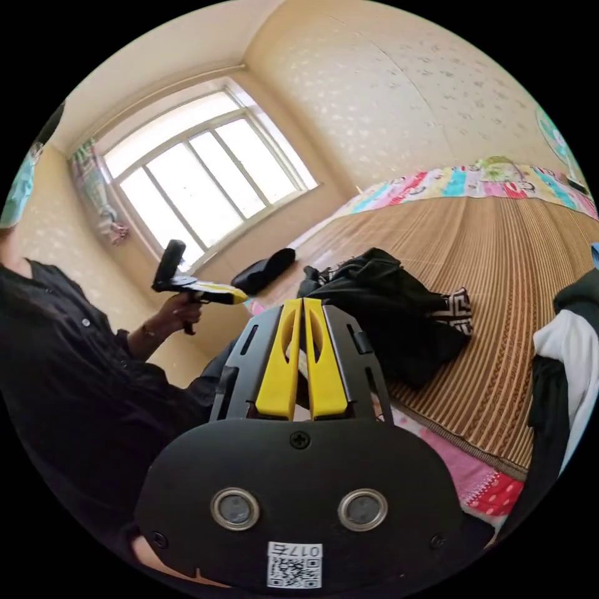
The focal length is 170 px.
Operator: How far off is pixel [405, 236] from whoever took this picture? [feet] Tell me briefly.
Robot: The camera sees pixel [405, 236] at a depth of 1.6 feet.
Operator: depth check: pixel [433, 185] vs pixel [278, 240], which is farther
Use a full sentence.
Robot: Between pixel [433, 185] and pixel [278, 240], the greater distance from the camera belongs to pixel [278, 240].
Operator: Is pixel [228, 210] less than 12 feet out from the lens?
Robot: Yes
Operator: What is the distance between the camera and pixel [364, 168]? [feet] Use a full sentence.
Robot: From where the picture was taken, pixel [364, 168] is about 4.6 feet away.
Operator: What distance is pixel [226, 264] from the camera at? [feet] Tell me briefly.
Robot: Measured from the camera, pixel [226, 264] is 5.1 feet away.
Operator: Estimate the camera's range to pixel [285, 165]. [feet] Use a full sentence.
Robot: The distance from the camera to pixel [285, 165] comes out to 5.4 feet.
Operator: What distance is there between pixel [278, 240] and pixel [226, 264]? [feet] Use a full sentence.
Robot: The actual distance between pixel [278, 240] and pixel [226, 264] is close to 1.8 feet.
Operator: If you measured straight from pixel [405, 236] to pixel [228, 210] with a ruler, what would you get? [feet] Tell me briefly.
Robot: The Euclidean distance from pixel [405, 236] to pixel [228, 210] measures 5.5 feet.
